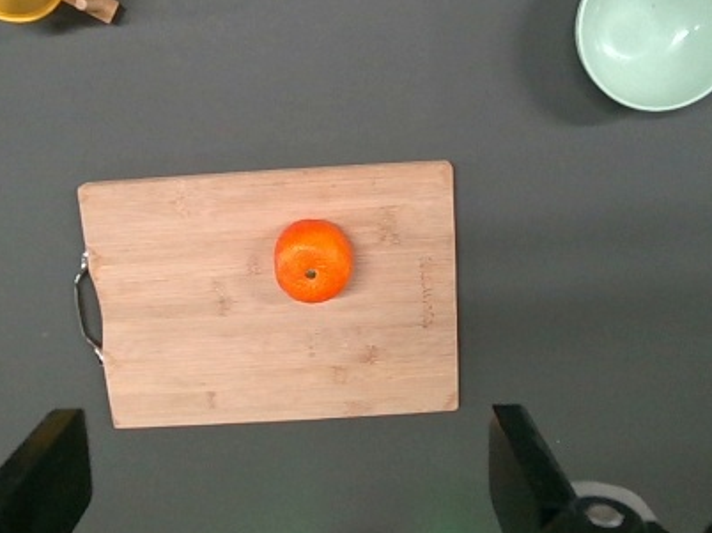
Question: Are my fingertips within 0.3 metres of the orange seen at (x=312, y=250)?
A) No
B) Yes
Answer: A) No

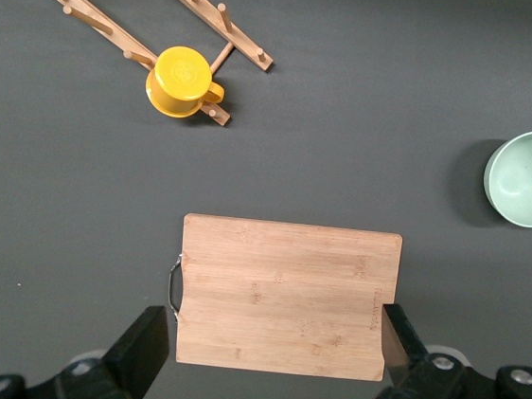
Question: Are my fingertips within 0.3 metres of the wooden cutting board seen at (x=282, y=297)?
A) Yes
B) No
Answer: B) No

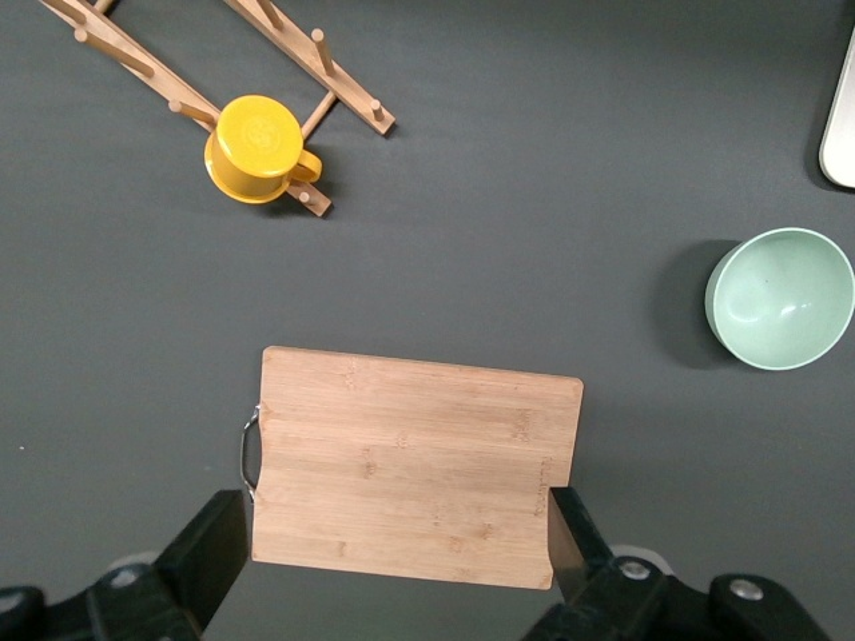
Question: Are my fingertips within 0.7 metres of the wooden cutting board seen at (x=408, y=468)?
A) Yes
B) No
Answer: A) Yes

